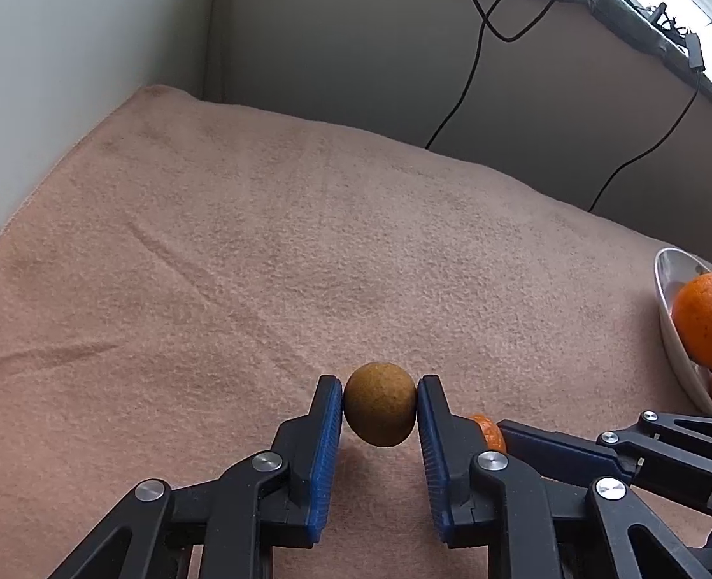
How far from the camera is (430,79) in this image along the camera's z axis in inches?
13.76

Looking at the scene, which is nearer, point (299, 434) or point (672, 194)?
point (299, 434)

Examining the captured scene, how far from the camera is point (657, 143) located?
14.36 inches

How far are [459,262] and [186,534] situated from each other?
182mm

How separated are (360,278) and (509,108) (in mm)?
304

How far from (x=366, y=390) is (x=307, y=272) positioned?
0.246 ft

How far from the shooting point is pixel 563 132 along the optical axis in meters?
0.38

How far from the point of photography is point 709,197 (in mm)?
413

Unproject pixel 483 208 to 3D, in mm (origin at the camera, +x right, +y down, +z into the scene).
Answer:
(82, -53, 242)

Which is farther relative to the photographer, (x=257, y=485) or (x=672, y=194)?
(x=672, y=194)

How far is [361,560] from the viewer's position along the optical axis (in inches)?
4.24

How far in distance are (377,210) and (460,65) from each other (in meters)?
0.23

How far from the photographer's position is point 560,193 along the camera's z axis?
43.9 cm

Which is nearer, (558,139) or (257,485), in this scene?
(257,485)

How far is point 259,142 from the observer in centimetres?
23.0

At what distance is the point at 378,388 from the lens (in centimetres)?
11.8

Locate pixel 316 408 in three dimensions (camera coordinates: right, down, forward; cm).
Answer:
(-1.1, 3.2, 10.3)

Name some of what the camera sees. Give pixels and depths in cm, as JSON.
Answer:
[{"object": "white bowl", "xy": [676, 343], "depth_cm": 17.8}, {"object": "brown round fruit", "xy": [379, 403], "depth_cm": 11.6}, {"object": "peach blanket", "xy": [260, 258], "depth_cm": 17.6}]
